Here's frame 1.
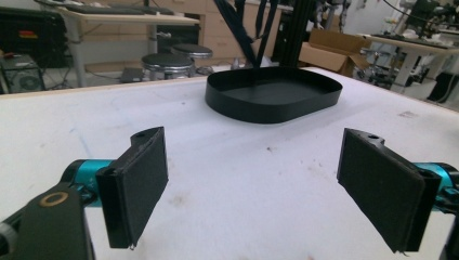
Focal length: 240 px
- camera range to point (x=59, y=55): 2.16 meters
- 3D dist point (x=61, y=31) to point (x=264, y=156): 2.58 meters
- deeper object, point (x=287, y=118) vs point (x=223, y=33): Point (x=223, y=33)
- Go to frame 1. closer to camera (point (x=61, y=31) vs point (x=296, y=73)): Point (x=296, y=73)
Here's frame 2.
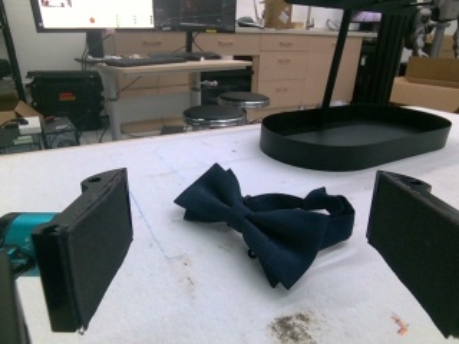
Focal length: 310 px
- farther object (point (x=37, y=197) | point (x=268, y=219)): Point (x=37, y=197)
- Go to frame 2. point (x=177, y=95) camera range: 2.00 meters
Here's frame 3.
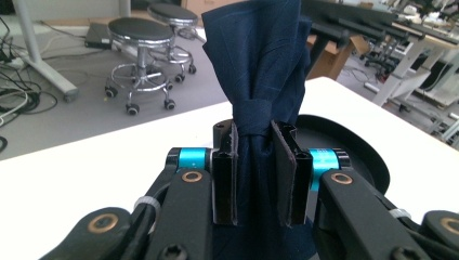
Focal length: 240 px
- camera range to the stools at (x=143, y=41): 1.08 meters
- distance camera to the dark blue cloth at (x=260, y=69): 0.10 meters
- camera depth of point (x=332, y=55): 1.82 meters
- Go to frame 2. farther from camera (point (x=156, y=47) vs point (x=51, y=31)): Point (x=156, y=47)
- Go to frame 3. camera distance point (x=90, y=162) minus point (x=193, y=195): 0.20 meters
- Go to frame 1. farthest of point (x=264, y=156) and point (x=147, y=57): Point (x=147, y=57)
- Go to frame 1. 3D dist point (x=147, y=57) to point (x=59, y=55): 1.30 meters
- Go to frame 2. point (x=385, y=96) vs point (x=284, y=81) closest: Point (x=385, y=96)
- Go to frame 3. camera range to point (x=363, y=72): 2.97 meters
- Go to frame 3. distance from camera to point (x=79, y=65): 1.51 meters
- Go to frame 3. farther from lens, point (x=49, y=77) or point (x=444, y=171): Point (x=49, y=77)
